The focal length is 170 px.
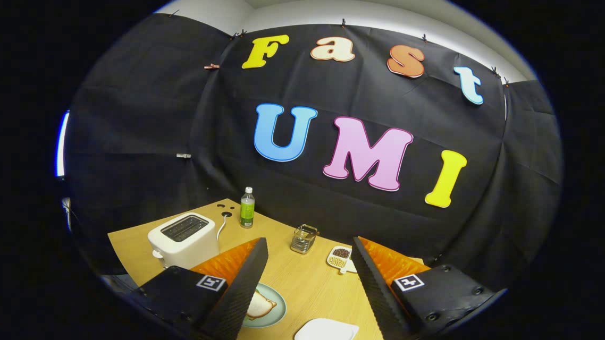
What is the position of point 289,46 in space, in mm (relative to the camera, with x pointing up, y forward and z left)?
(835, 774, 94)

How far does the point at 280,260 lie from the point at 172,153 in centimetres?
93.6

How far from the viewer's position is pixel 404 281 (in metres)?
0.06

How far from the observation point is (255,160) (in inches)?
35.10

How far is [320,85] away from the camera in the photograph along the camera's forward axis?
74.5 centimetres

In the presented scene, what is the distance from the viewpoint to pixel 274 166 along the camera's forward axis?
85.6 cm

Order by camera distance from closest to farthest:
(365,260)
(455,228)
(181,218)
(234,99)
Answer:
(365,260) < (181,218) < (455,228) < (234,99)

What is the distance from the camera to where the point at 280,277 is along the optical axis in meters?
0.47

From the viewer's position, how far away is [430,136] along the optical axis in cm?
60.4

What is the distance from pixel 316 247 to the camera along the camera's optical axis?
67.3 cm

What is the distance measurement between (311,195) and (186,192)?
0.86 m

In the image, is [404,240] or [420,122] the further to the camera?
[404,240]

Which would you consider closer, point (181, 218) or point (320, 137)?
point (181, 218)

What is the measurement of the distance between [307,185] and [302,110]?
40.6cm

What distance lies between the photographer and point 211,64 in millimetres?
910

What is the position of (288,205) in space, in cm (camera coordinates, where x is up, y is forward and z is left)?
(-20.6, 85.7, 7.2)

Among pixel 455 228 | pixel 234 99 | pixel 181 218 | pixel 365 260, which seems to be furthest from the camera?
pixel 234 99

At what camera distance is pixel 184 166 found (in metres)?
0.96

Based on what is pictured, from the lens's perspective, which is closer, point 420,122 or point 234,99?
point 420,122

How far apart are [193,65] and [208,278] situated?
1.33m

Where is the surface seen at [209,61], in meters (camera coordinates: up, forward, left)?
(0.900, 0.879, 0.695)

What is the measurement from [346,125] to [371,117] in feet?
0.39

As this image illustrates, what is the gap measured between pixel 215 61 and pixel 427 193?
5.359 ft
